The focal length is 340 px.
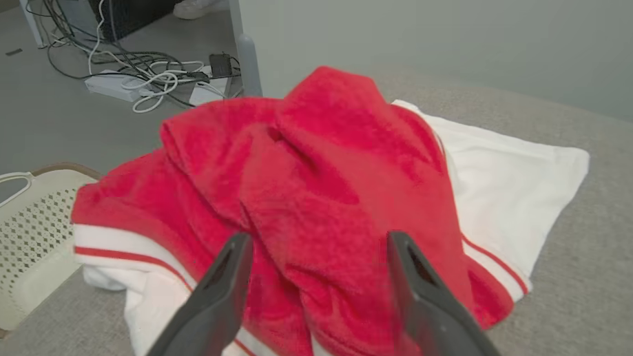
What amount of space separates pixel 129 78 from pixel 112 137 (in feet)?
1.136

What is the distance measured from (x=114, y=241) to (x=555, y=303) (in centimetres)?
20.5

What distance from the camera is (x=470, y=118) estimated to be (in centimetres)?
27.0

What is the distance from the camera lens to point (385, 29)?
55.9 centimetres

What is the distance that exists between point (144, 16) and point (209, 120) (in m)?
1.549

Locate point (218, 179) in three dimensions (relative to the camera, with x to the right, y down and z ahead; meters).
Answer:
(-0.041, 0.001, 0.144)

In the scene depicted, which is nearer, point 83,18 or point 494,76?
point 494,76

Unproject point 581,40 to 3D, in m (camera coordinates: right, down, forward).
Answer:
(0.348, -0.182, 0.437)

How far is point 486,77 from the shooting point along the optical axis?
1.719 feet

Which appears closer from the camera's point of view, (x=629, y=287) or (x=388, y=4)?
(x=629, y=287)

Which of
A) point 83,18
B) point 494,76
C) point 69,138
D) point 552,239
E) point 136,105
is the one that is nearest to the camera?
point 552,239

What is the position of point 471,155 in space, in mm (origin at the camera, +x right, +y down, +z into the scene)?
(100, -14, 218)

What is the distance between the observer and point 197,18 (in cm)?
149.5

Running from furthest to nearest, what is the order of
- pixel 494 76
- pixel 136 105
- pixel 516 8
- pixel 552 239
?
1. pixel 136 105
2. pixel 494 76
3. pixel 516 8
4. pixel 552 239

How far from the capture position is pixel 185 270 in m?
0.148

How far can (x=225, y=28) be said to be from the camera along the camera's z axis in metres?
1.395

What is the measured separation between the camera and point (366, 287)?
10.4cm

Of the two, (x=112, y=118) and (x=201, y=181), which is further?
(x=112, y=118)

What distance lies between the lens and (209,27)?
1420 mm

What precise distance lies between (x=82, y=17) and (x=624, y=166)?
62.39 inches

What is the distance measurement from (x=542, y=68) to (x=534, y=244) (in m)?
0.421

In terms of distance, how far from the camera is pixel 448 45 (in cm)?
52.6

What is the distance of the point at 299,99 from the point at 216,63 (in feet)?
3.448
